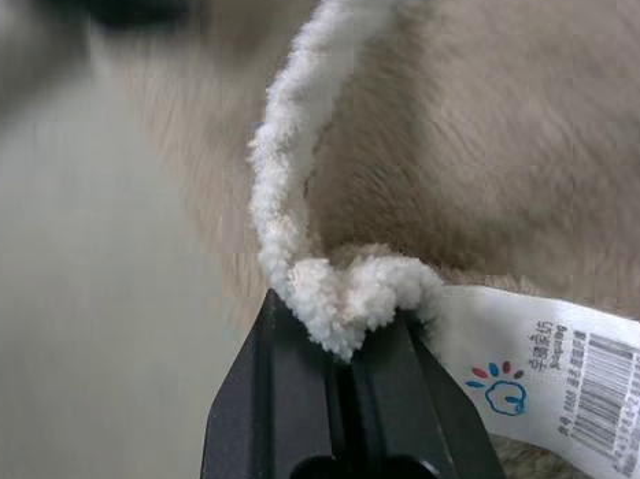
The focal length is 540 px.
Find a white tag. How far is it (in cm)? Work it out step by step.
Location: (561, 382)
Opposite edges: (525, 441), (566, 302)
Span in pixels = √((566 − 525)² + (441 − 302)²) = 145 px
True span ≈ 2.4 cm
Depth = focal length × true span / span in pixels = 540 × 2.4 / 145 = 8.9 cm
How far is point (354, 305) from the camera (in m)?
0.070
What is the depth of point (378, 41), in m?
0.087
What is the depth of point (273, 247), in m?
0.074
